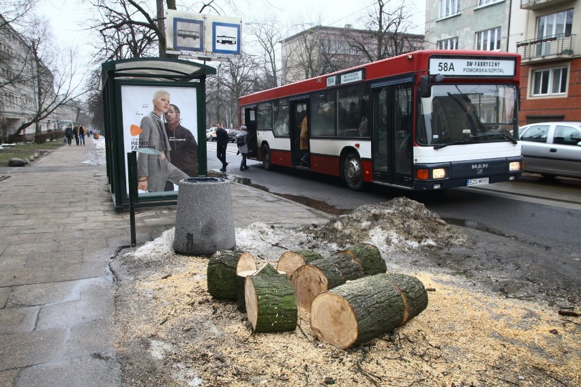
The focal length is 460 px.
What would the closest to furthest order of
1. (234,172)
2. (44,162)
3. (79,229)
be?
1. (79,229)
2. (234,172)
3. (44,162)

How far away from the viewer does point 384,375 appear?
117 inches

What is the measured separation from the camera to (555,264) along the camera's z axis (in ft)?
18.6

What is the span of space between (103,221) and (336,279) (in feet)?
16.8

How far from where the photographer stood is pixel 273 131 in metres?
16.8

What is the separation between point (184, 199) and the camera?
18.1 ft

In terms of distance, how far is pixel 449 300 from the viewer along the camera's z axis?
13.8 ft

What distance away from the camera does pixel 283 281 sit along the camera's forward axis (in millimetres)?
3734

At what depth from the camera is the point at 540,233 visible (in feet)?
24.1

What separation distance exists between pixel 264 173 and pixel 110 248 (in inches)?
452

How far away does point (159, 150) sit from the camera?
328 inches

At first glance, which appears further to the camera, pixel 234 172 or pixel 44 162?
pixel 44 162

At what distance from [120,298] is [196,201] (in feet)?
5.13

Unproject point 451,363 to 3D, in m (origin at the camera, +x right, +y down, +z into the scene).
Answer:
(1.09, 1.15, 3.11)

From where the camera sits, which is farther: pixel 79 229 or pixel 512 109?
pixel 512 109

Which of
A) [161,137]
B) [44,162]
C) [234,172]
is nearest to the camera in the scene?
[161,137]

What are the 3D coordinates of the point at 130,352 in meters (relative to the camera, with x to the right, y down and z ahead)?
(-1.14, 1.13, 3.28)

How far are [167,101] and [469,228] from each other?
5.67 meters

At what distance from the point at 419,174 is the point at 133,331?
7028mm

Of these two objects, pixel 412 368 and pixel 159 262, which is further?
pixel 159 262

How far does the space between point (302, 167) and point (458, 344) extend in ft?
37.9

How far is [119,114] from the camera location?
793 centimetres

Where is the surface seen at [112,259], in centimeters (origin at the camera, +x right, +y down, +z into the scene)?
(-214, 79, 554)
